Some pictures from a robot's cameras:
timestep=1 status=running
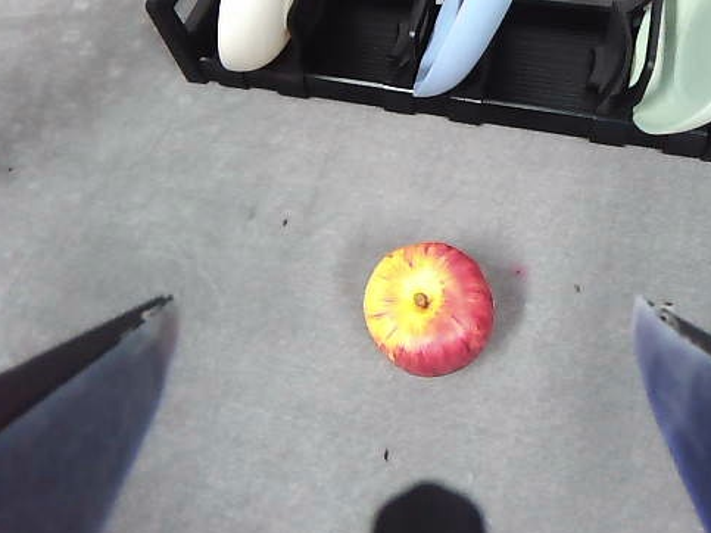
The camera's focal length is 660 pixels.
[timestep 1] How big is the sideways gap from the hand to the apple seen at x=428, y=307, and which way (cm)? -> right 0.4
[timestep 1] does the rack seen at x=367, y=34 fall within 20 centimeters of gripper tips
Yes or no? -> no
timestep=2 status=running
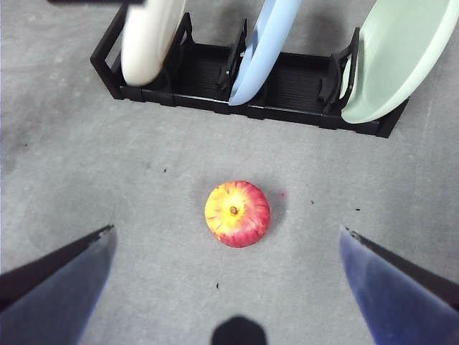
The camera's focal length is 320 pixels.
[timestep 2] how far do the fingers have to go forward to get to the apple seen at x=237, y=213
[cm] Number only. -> 18.2
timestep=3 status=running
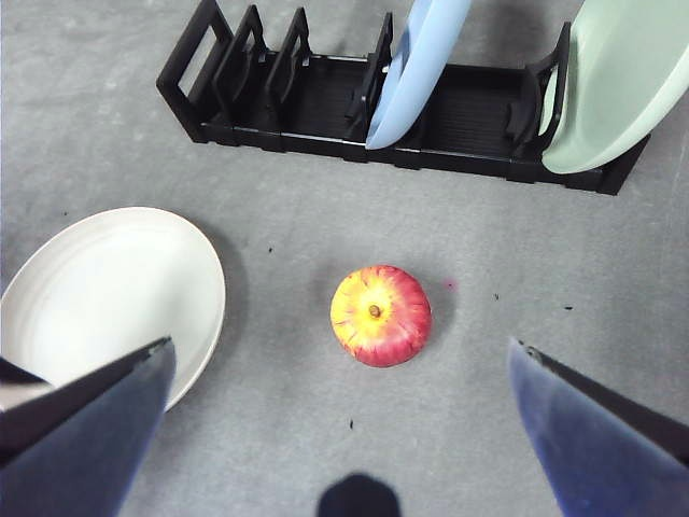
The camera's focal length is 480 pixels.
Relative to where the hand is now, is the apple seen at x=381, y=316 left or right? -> right
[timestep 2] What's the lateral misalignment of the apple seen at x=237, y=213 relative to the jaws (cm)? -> right 0.3
